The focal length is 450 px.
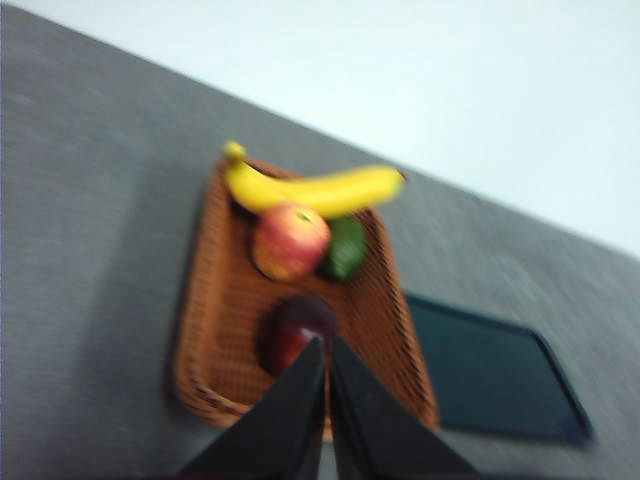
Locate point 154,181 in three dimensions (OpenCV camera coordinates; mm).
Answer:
(-181, -62, 476)

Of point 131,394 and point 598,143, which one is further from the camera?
point 598,143

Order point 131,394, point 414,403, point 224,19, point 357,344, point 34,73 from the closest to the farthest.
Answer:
point 131,394, point 414,403, point 357,344, point 34,73, point 224,19

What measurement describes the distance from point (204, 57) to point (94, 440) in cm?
54.5

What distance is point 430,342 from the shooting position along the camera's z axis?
1.635ft

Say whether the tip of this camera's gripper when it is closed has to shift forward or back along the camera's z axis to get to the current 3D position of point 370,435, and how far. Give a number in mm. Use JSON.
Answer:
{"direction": "back", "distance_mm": 47}

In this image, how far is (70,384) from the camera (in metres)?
0.299

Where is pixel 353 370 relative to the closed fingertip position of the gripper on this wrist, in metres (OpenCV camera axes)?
(0.005, -0.001, -0.023)

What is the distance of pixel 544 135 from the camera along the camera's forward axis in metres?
0.832

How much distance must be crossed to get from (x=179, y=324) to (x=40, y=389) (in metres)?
0.104

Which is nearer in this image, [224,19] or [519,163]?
[224,19]

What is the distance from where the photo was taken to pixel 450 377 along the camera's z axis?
472mm

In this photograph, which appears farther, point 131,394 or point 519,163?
point 519,163

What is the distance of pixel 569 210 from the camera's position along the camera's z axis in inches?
37.74

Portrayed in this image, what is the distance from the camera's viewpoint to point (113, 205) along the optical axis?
1.401 feet

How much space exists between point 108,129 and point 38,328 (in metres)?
0.268

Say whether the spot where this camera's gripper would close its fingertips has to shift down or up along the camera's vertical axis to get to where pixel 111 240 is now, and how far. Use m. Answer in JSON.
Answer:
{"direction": "up", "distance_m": 0.030}

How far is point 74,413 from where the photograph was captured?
288 mm

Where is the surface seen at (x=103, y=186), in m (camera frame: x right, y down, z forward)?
(-0.215, -0.052, 0.438)

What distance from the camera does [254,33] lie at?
646 millimetres

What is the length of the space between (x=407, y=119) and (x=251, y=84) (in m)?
0.266

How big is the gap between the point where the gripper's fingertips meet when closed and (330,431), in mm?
194

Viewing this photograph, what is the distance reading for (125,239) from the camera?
0.404 m

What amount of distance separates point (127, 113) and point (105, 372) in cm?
34.4

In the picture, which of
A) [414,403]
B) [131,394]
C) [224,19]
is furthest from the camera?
[224,19]

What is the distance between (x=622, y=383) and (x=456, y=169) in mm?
436

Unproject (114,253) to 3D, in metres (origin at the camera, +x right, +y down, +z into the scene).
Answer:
(-0.181, 0.011, 0.387)
